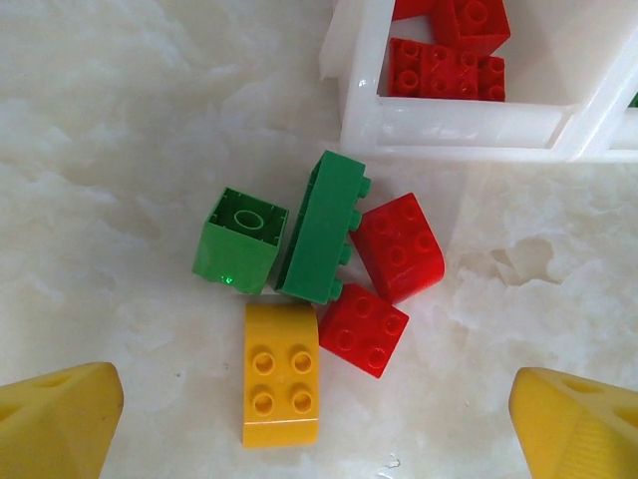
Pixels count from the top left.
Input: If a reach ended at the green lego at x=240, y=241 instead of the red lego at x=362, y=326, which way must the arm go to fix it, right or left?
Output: right
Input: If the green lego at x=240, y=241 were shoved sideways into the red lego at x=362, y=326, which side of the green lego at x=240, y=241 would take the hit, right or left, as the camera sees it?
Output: right
